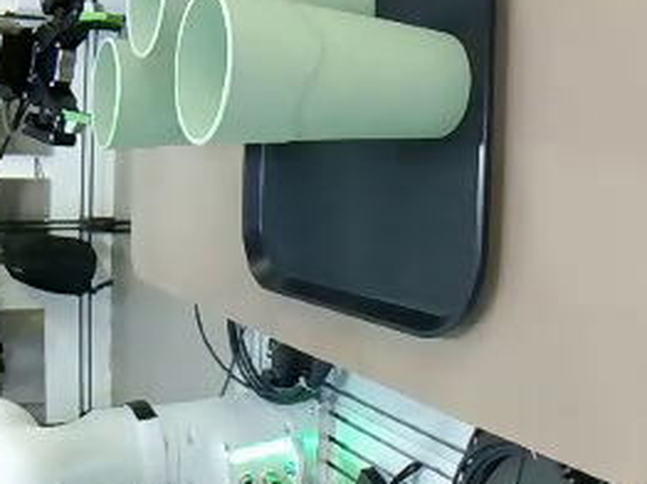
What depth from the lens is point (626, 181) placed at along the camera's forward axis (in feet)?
1.375

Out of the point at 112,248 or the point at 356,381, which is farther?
the point at 112,248

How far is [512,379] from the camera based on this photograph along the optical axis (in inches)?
19.38

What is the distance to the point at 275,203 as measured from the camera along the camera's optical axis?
2.532ft

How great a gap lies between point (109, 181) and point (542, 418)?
4.071 metres

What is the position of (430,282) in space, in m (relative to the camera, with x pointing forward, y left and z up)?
(0.565, -0.068, -0.026)

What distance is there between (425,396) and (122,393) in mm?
4013

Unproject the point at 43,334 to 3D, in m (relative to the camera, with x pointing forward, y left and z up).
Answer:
(4.318, 1.402, -0.457)

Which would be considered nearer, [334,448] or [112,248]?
[334,448]

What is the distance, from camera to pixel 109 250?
437.2 centimetres

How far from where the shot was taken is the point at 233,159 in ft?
2.815

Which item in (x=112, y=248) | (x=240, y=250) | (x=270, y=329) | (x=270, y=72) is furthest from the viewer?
(x=112, y=248)

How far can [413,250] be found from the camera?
581mm

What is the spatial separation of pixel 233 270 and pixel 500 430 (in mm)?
413

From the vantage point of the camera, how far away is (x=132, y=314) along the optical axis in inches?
165.03

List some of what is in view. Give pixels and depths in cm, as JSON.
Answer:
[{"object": "cups", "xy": [304, 80], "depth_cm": 46.5}]

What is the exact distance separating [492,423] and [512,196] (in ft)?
0.430

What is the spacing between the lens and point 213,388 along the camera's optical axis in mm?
3241
